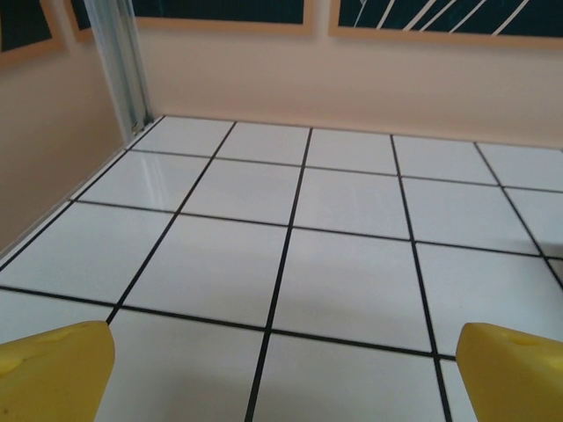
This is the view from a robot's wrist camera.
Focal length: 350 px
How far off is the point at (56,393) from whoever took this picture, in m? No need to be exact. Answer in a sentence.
Its depth is about 0.07m.
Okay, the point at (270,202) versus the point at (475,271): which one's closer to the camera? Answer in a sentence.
Pretty sure it's the point at (475,271).
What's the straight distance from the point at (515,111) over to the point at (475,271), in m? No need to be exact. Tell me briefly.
Best guess: 0.29m.
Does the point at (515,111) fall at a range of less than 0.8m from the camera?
Yes
